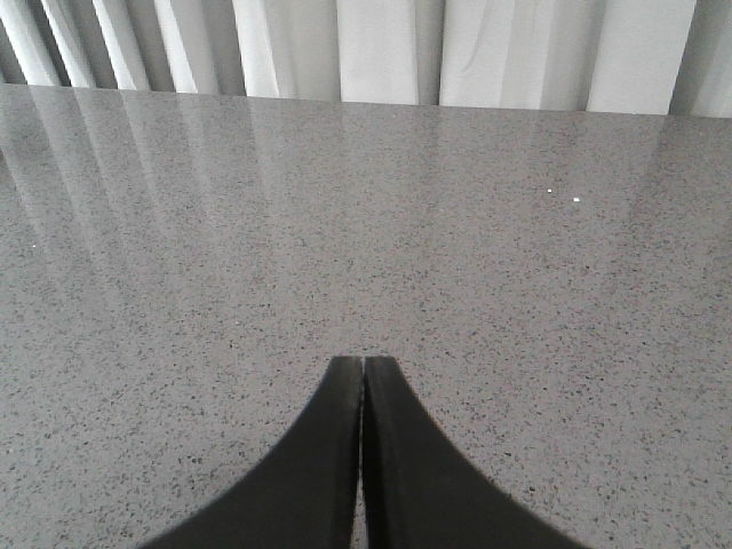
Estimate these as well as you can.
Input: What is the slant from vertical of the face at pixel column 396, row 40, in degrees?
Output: 2
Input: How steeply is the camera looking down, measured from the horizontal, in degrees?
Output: 40
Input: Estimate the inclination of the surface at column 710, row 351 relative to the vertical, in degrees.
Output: 90
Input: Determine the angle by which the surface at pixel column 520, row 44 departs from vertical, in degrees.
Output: 3
